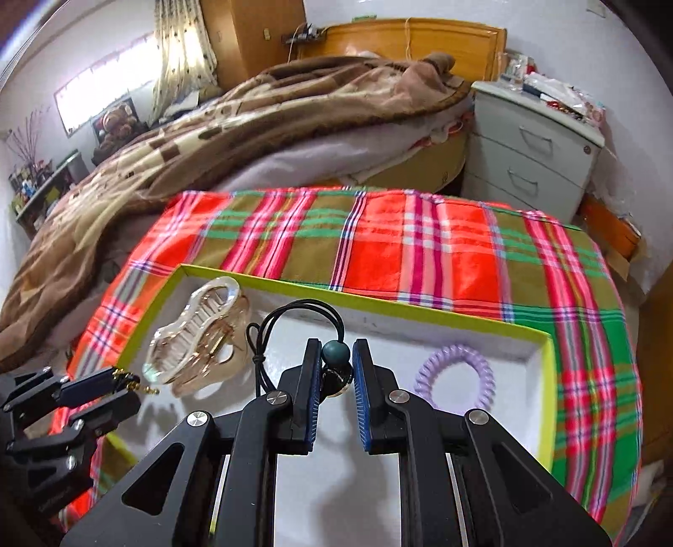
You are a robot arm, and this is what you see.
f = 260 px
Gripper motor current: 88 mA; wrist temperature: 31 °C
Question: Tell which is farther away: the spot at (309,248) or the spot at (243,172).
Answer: spot at (243,172)

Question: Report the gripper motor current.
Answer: 88 mA

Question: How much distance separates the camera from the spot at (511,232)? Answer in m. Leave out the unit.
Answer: 0.207

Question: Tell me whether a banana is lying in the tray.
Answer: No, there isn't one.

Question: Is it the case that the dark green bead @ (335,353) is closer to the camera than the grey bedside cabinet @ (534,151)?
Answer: yes

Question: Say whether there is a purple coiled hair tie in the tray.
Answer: Yes, there is.

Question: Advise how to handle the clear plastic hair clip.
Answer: Grip it gently to avoid cracking it.

